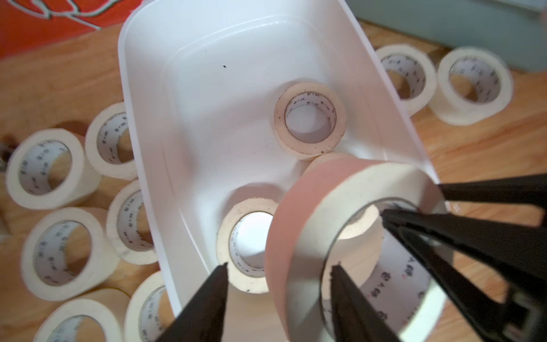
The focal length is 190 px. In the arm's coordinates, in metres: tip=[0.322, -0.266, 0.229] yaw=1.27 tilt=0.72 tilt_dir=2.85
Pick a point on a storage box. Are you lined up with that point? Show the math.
Storage box: pixel (207, 89)
Going straight down, the gripper lands at: (277, 235)
Error right in the picture ~ -0.125 m
Error up in the picture ~ 0.235 m
Picture right, in the arm's axes = (cos(yaw), sin(yaw)) = (cos(1.27), sin(1.27)) = (0.296, 0.955)
Picture up, in the arm's axes = (-sin(yaw), cos(yaw)) = (-0.955, 0.296)
Move = error right * picture right + error up * picture up = -0.125 * (0.296, 0.955) + 0.235 * (-0.955, 0.296) = (-0.261, -0.050) m
Goal = tip + move = (0.322, -0.266) + (-0.261, -0.050) = (0.061, -0.316) m
Length of the move = sqrt((-0.261)**2 + (-0.050)**2) = 0.266 m
Lined up (within 0.02 m)? 0.266 >= 0.02, so no
